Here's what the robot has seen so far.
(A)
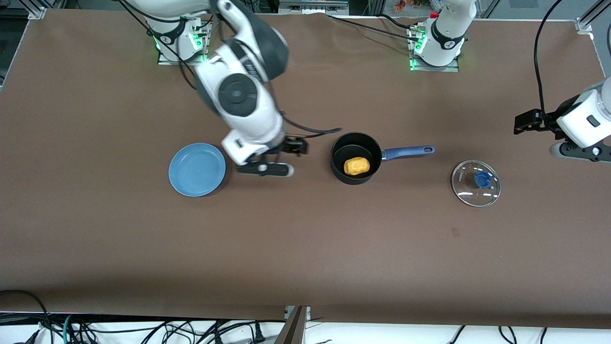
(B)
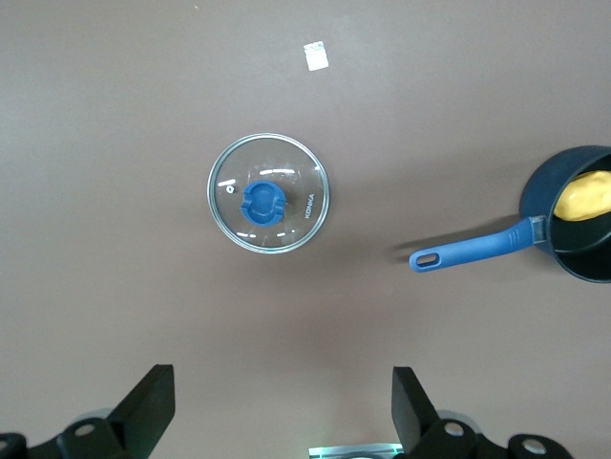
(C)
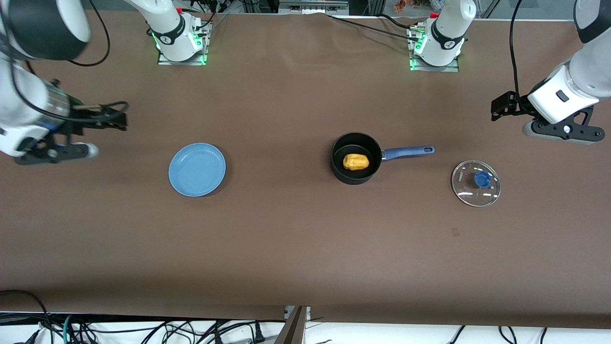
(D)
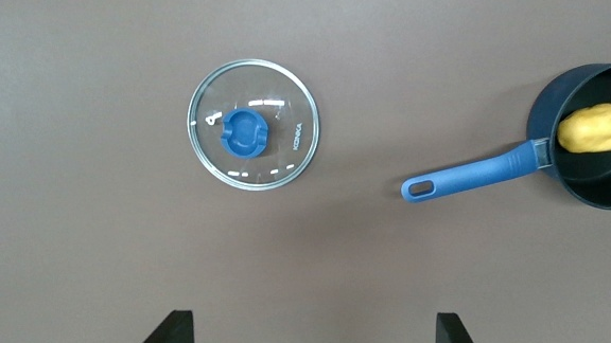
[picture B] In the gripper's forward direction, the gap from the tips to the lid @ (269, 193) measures 0.325 meters.
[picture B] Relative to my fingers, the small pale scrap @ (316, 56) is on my right.
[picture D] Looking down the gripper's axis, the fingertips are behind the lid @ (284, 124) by 0.382 meters.
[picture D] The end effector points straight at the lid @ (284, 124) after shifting 0.066 meters to the left and 0.083 meters up.
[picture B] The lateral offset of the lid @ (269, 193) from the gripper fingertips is 0.040 meters to the left.
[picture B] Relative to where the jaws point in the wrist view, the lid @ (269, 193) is 0.087 meters up.
